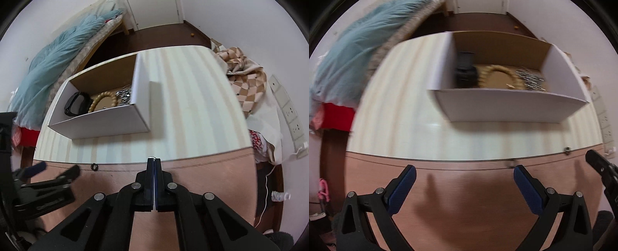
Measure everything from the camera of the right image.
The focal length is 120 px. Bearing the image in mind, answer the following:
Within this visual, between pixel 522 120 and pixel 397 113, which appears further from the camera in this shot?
pixel 397 113

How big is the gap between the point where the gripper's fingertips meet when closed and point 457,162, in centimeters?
1.4

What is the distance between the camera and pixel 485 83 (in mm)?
172

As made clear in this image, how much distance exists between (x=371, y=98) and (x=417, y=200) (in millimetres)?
223

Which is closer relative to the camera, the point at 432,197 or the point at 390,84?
the point at 432,197

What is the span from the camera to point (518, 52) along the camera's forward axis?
0.506 ft

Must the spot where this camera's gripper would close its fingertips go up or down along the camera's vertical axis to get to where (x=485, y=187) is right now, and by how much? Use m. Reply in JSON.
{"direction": "down", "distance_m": 0.033}

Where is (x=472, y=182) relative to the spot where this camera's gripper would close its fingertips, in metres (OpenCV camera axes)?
(0.010, 0.026, 0.002)

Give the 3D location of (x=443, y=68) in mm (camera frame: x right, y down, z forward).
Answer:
(-21, -63, 107)

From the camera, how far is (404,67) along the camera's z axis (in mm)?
210

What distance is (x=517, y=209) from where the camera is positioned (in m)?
0.115

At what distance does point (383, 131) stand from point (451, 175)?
5.23 inches

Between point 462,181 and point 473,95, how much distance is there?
3.86 inches

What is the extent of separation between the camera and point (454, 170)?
0.139 m

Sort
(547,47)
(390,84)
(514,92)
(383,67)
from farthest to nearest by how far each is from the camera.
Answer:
(383,67), (390,84), (547,47), (514,92)

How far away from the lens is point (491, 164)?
138mm

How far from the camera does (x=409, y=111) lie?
6.68 inches

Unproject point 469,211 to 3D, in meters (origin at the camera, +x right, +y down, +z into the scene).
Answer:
(0.006, 0.098, 0.120)

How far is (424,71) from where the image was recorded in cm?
19.6

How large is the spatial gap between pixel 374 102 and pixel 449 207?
234 millimetres

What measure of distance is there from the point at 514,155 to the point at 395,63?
0.315m

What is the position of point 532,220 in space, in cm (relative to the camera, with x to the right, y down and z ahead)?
(9.3, 12.1, 10.6)

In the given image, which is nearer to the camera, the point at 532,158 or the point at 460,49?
the point at 532,158

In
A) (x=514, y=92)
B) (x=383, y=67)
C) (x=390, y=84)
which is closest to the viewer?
(x=514, y=92)

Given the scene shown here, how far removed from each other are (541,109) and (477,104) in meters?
0.074

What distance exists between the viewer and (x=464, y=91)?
9.1 centimetres

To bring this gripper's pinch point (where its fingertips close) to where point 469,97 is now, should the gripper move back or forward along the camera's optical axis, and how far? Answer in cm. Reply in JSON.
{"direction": "back", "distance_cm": 3.1}
